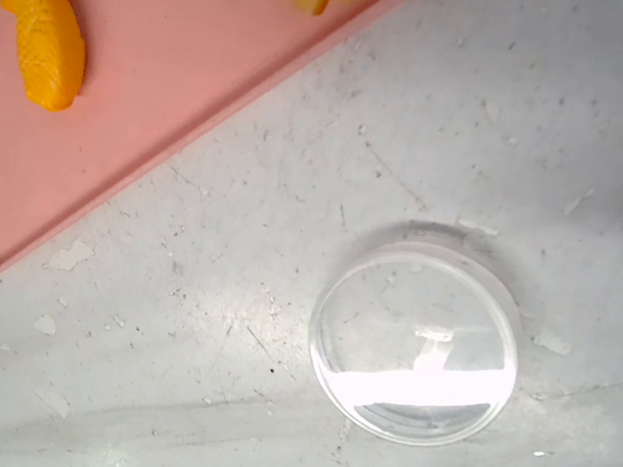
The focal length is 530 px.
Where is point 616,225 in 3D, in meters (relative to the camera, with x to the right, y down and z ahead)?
(0.079, 0.000, 0.169)

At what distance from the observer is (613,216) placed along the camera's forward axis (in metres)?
0.17

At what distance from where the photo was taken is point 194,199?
0.706ft

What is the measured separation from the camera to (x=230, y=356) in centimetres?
22.4

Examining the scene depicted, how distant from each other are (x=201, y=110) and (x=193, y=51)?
0.064 feet

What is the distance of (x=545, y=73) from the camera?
16.8cm

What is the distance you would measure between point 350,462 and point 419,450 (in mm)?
28

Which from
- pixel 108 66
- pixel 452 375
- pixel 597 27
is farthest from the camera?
pixel 108 66

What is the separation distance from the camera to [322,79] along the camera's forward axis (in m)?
0.19

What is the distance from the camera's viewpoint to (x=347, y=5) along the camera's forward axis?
17.8 centimetres

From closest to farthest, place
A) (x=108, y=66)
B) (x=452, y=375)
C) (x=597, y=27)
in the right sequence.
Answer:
(x=597, y=27) → (x=452, y=375) → (x=108, y=66)

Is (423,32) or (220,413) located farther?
(220,413)

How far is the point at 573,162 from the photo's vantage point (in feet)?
0.56

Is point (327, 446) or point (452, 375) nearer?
point (452, 375)

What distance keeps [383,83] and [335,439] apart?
0.408 ft

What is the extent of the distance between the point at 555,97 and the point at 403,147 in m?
0.04

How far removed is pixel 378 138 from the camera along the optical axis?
0.19 metres

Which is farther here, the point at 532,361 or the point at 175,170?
the point at 175,170

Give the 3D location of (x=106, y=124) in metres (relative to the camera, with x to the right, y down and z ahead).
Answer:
(-0.089, -0.044, 0.221)

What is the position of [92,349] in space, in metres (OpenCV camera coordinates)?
(-0.115, 0.056, 0.256)

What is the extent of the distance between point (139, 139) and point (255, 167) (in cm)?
5.3

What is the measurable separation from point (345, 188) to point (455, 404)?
0.08 meters

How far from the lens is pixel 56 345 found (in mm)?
266
